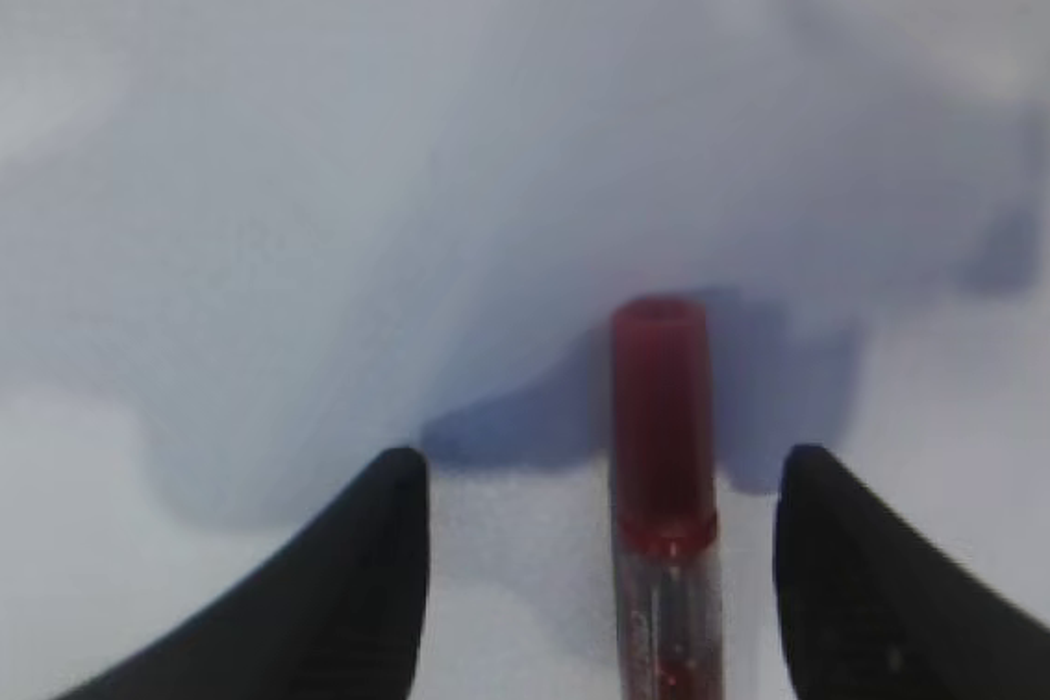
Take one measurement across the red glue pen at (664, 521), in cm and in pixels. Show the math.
True size ≈ 1.3 cm
Edges: (616, 523), (716, 520)
Apparent size = sqrt((716 - 616)^2 + (523 - 520)^2) = 100 px
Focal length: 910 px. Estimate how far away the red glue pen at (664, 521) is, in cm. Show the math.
Distance = focal length * true size / apparent size = 910 * 1.3 / 100 = 11.8 cm
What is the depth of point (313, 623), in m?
0.078
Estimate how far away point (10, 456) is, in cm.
11.6
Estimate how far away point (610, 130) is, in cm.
11.6
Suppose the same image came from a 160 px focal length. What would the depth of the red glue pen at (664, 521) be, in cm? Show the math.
Distance = focal length * true size / apparent size = 160 * 1.3 / 100 = 2.1 cm
